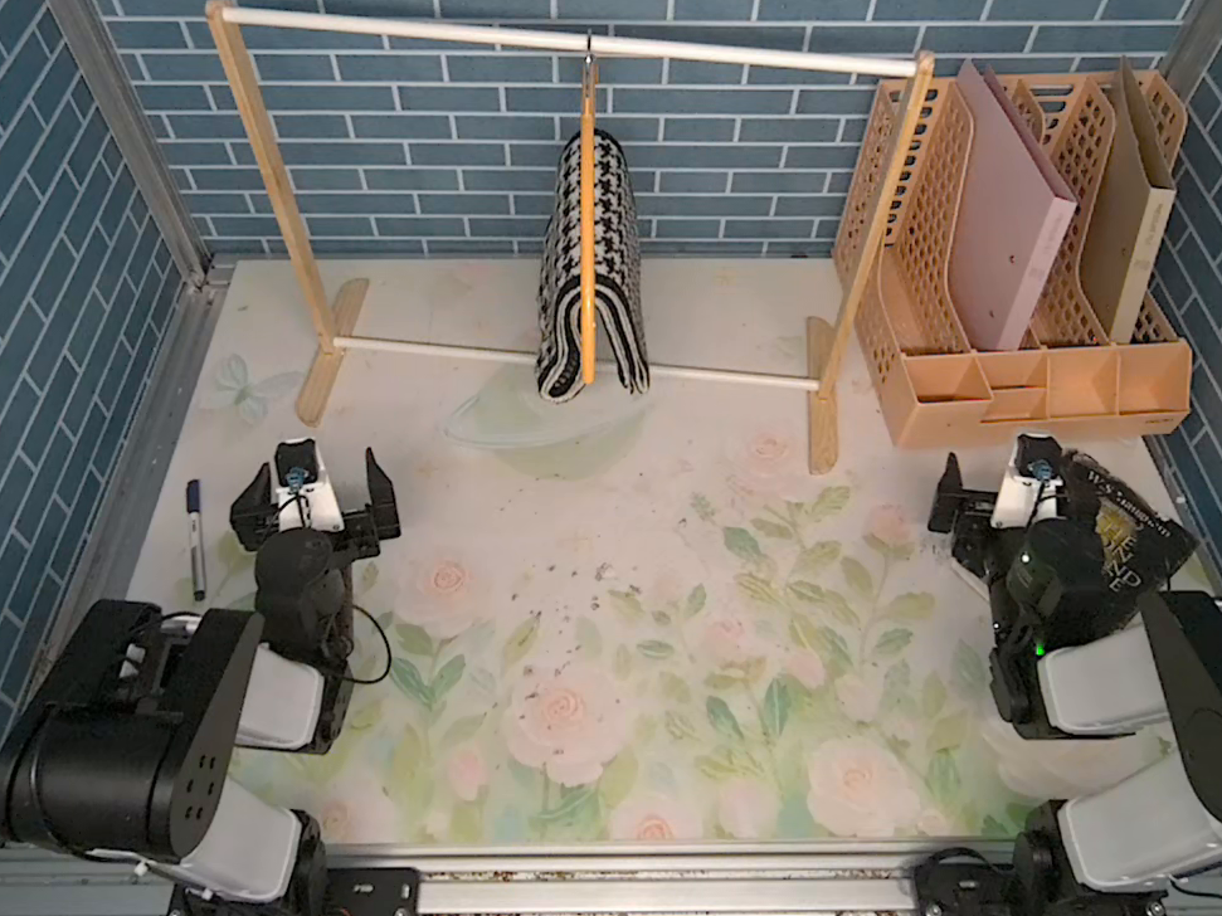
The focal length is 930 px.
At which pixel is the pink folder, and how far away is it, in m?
(1016, 209), 0.890 m
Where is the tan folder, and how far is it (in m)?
(1137, 193), 0.901 m
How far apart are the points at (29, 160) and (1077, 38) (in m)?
1.111
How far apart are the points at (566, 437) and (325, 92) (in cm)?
48.4
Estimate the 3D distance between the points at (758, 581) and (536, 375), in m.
0.311
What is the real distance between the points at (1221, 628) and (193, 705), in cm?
55.1
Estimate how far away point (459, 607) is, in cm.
92.7
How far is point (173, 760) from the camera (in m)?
0.449
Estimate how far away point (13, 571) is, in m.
0.893
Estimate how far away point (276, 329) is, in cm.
115.7
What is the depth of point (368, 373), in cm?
112.0
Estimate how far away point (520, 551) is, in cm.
97.2
